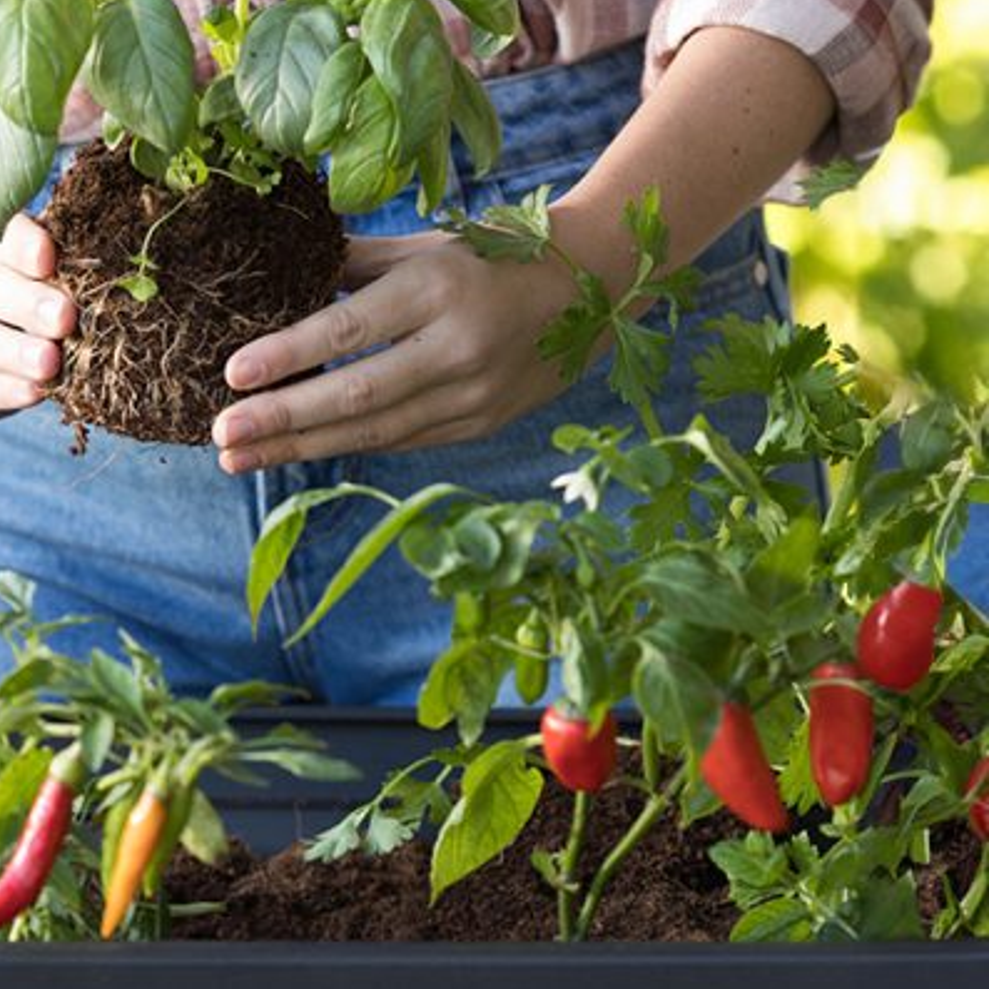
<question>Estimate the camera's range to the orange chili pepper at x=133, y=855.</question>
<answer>Roughly 4.5 ft.</answer>
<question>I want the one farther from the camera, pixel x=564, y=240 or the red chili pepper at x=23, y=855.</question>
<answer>Pixel x=564, y=240.</answer>
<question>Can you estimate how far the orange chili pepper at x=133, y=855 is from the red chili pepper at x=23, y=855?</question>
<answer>Roughly 0.2 ft.</answer>
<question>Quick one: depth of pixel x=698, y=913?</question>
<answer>Roughly 5.3 ft.</answer>
